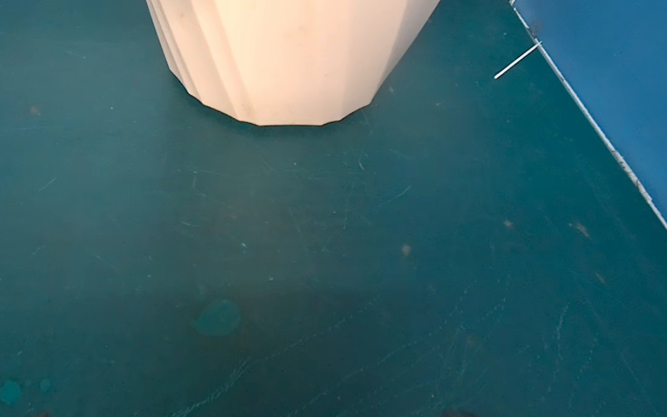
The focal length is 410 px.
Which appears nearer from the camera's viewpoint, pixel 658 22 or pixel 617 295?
pixel 617 295

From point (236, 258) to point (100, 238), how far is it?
0.06 m

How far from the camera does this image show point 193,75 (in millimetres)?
192

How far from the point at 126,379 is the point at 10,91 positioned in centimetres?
16.9

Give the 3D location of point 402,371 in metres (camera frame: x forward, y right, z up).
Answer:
(0.176, 0.025, -0.061)

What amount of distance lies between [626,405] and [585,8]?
10.06 inches

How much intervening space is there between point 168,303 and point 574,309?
18.0 cm

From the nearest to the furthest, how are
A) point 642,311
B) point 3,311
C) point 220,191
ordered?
point 3,311
point 220,191
point 642,311

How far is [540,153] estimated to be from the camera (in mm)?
268

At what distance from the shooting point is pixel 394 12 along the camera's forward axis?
0.18 m

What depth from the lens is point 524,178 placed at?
0.25 m

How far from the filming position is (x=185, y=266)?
17.3 centimetres

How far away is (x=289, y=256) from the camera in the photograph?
0.19 meters

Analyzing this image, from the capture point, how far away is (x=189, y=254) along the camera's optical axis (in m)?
0.18

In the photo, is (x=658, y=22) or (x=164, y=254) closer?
(x=164, y=254)

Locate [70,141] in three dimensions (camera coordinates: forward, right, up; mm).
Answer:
(191, -137, 33)

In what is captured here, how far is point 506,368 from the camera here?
18.9 centimetres

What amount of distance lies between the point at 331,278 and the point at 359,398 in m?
0.05

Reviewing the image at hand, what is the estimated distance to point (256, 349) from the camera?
0.16 metres

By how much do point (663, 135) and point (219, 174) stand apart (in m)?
0.25

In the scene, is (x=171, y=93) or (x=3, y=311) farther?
(x=171, y=93)

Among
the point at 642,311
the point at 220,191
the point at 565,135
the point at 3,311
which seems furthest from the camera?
the point at 565,135

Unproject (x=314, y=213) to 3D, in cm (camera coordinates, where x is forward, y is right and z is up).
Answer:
(20.5, -1.1, -0.2)
